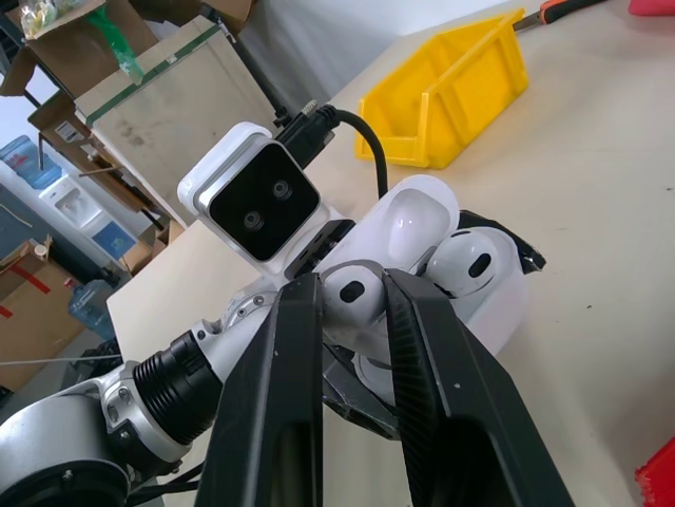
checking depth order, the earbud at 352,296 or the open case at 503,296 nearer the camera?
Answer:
the earbud
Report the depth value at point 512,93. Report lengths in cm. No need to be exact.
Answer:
43 centimeters
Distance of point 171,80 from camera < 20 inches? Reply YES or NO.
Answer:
NO
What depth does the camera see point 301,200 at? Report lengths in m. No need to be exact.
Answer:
0.19 meters
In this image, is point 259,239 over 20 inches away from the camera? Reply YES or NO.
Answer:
NO
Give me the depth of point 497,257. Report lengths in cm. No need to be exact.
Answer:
12 centimeters
